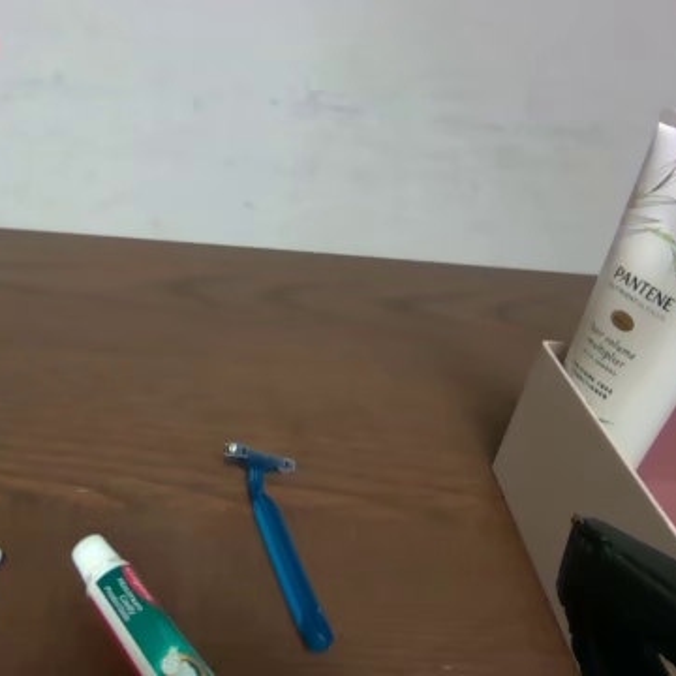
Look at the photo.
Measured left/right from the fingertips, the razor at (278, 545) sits 11 millimeters right.
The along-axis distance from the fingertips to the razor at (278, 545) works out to 156 millimeters.
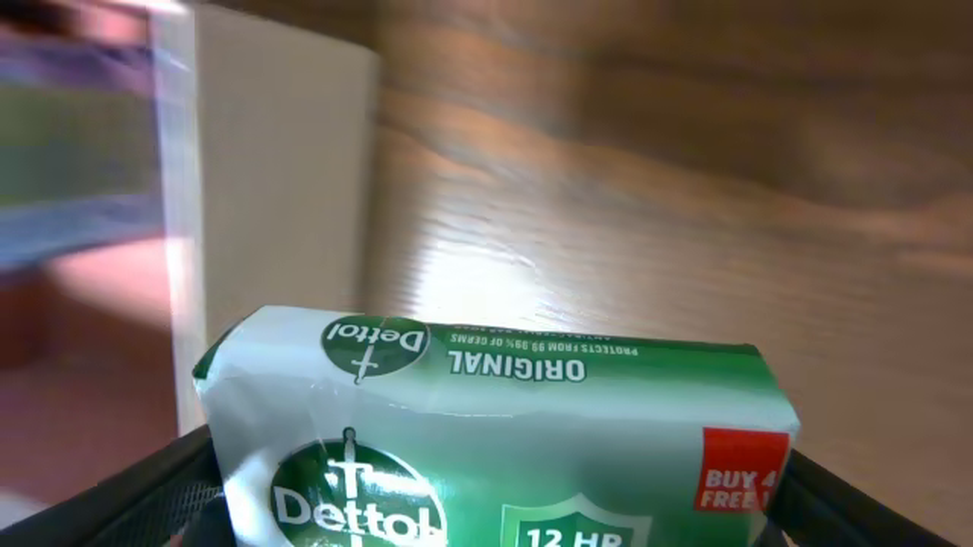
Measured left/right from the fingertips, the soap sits 3 millimeters right.
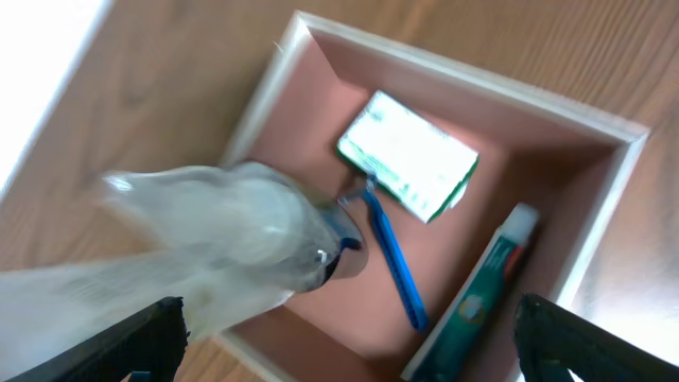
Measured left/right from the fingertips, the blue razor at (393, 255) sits 38 millimeters right.
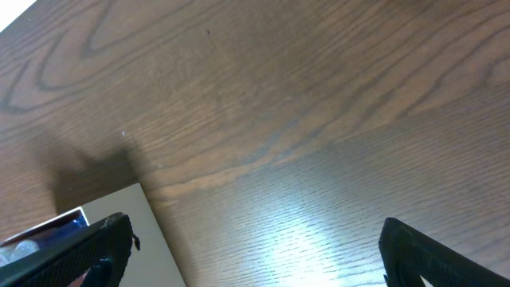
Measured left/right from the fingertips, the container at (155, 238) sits 135 millimeters left.
